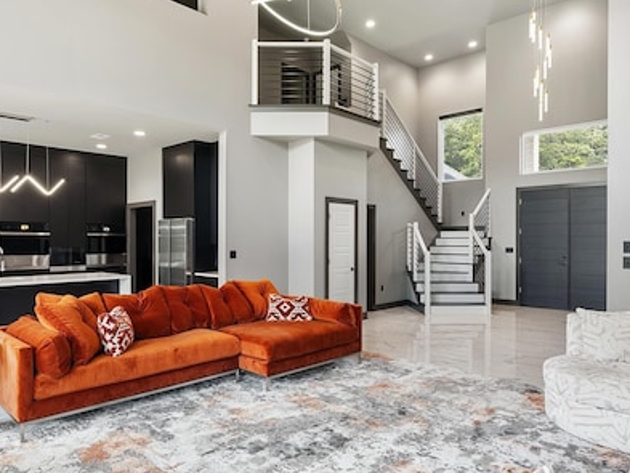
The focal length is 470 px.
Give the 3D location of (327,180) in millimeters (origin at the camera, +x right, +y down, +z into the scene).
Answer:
(181, -882, 7503)

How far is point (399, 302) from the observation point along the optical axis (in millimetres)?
9682

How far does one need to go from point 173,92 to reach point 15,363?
152 inches

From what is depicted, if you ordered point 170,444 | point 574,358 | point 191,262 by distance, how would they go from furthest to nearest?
1. point 191,262
2. point 574,358
3. point 170,444

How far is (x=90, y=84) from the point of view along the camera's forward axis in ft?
16.5

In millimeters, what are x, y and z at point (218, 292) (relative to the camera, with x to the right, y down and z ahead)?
(-1082, 625, 5201)

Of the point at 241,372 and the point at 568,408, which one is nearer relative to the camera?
the point at 568,408

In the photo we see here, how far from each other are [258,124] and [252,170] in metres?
0.68

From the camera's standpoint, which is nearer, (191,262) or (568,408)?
(568,408)

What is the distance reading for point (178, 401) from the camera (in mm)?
3912

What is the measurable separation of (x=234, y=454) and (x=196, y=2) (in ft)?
19.2

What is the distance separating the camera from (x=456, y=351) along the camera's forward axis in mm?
5824

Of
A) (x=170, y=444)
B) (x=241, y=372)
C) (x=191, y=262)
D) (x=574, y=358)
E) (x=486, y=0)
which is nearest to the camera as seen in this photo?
(x=170, y=444)

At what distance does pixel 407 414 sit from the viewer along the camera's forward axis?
372 centimetres

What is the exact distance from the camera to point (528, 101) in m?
9.39

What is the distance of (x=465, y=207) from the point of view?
1088 centimetres

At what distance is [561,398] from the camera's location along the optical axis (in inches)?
137

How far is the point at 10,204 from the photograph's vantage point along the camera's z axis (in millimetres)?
7149

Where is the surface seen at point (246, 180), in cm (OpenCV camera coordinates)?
(-102, -81, 684)

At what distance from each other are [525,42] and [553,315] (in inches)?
204

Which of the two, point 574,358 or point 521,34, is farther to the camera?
point 521,34

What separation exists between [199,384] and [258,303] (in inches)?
51.5

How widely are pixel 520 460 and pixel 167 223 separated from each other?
6226 mm
